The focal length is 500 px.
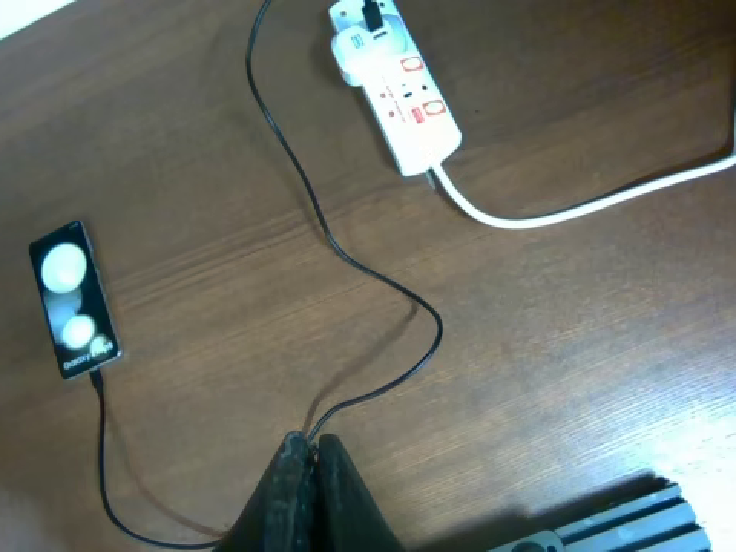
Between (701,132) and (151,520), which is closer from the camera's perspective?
(151,520)

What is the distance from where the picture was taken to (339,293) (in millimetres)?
484

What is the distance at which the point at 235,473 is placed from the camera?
45.6cm

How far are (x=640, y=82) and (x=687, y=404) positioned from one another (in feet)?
0.982

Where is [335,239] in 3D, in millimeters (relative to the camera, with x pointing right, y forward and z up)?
(-34, 497, 36)

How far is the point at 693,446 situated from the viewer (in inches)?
17.06

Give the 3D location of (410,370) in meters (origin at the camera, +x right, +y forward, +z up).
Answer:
(0.037, 0.462, -0.086)

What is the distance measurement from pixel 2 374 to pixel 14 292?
92 millimetres

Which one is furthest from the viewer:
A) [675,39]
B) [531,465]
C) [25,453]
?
[675,39]

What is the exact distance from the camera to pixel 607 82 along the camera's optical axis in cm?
50.6

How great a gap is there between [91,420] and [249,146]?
0.330 metres

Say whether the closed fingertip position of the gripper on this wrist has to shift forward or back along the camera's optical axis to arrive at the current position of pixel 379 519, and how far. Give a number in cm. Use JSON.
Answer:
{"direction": "back", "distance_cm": 3.3}

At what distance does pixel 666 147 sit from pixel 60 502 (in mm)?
674

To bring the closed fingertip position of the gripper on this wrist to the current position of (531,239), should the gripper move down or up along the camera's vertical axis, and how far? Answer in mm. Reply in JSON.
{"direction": "up", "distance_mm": 68}

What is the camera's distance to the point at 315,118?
528mm

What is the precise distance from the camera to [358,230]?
49.7 centimetres

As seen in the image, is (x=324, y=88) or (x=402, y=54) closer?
(x=402, y=54)

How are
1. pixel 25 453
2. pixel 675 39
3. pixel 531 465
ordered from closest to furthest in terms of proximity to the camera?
pixel 531 465
pixel 25 453
pixel 675 39

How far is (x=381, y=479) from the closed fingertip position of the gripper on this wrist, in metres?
0.381

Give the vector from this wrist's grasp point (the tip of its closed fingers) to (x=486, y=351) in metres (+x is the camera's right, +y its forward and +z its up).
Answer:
(0.115, 0.368, -0.034)

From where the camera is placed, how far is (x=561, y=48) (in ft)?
1.702

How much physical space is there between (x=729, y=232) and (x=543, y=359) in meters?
0.196

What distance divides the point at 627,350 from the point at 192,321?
0.404 meters

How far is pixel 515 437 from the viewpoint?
44.5 cm

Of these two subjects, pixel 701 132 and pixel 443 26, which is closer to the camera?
pixel 701 132

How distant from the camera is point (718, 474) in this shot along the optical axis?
16.84 inches

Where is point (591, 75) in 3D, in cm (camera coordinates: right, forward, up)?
(21.6, 50.9, 19.6)
